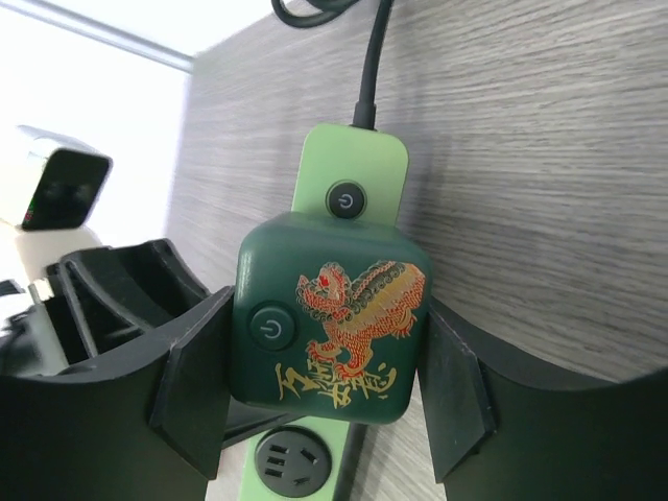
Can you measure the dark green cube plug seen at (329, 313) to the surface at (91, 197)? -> 6.7 inches
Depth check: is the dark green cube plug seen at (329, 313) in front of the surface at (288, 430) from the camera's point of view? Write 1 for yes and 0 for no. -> 1
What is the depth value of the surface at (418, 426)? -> 7.1 inches
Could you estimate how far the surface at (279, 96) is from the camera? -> 13.0 inches
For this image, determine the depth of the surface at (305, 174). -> 6.6 inches
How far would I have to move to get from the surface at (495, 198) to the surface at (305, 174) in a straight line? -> 3.0 inches
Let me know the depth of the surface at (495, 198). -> 6.3 inches
